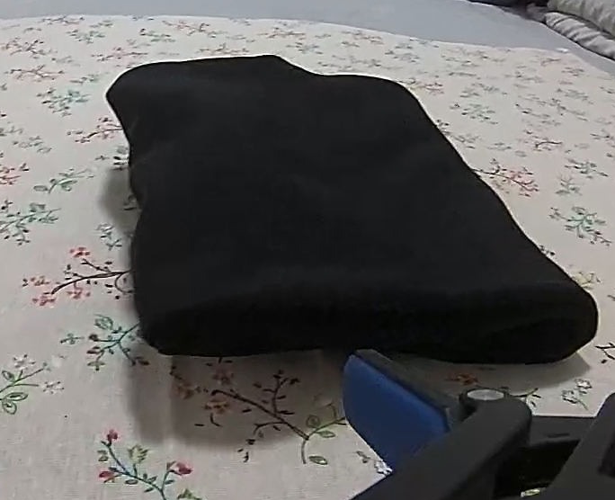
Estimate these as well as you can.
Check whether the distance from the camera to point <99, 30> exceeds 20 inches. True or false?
true
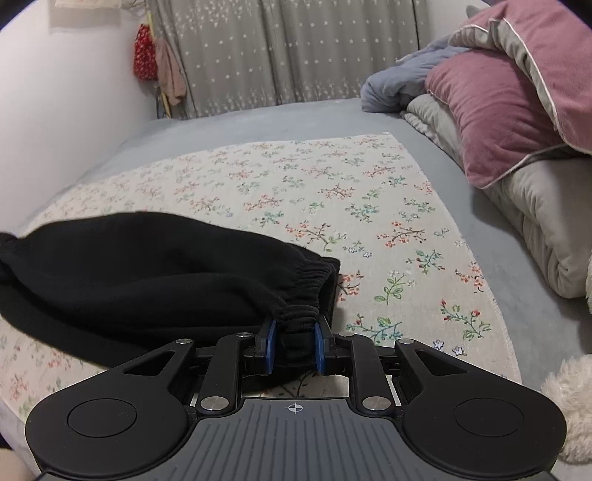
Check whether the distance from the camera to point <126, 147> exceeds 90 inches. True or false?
false
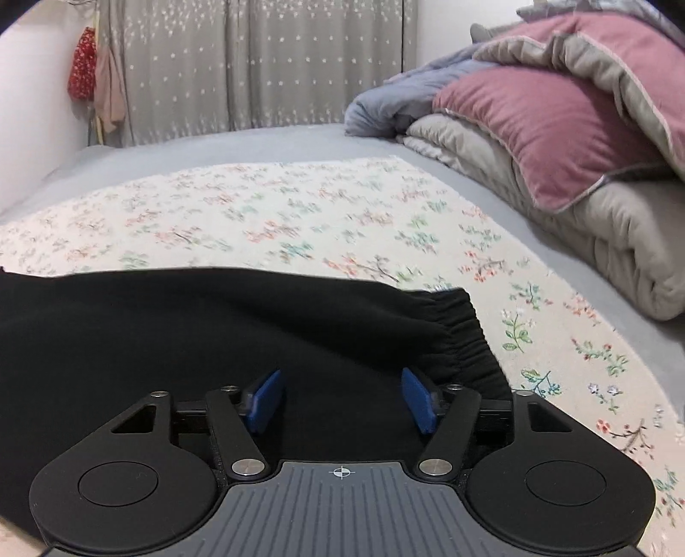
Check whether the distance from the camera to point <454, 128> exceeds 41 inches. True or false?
false
